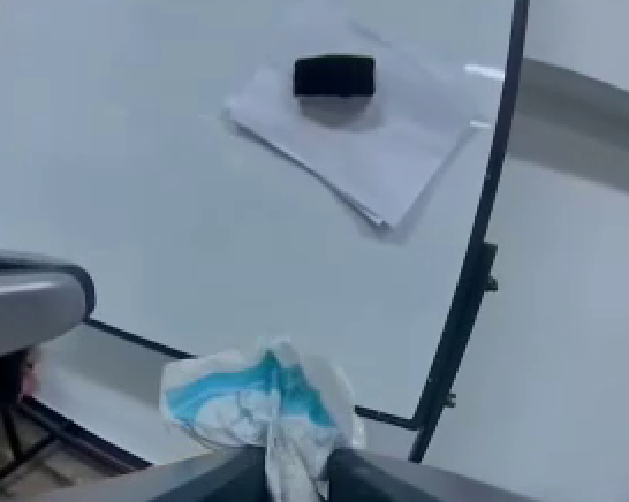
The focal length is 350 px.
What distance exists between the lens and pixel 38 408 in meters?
1.23

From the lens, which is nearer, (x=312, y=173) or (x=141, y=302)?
(x=312, y=173)

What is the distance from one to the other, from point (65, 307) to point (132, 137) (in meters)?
0.56

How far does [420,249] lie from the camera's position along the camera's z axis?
0.50 meters

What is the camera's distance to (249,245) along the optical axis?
0.56m

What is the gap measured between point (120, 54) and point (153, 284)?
17.25 inches

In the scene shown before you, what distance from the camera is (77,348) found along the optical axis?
112.0 cm

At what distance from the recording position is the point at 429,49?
1.475 feet

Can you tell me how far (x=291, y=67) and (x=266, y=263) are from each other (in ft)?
1.00

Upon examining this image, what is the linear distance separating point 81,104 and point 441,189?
68.1 centimetres

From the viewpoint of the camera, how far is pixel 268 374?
4.22 inches

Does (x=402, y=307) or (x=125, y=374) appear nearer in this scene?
(x=402, y=307)

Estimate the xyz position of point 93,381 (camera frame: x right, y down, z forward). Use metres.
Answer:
(-0.841, 0.476, 1.127)

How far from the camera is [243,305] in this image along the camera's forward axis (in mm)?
578

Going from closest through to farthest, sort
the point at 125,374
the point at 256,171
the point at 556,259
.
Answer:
the point at 256,171, the point at 556,259, the point at 125,374

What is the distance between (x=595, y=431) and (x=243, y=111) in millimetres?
1171

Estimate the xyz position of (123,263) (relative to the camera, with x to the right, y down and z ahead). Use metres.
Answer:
(-0.373, 0.019, 0.630)

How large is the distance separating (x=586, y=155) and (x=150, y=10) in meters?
0.94

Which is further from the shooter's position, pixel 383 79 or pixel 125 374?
pixel 125 374

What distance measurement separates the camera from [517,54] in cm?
42.3

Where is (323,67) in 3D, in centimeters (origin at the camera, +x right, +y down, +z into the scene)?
(1.3, -25.2, 45.8)

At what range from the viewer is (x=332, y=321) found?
0.54 meters

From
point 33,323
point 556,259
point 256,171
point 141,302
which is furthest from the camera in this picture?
point 556,259
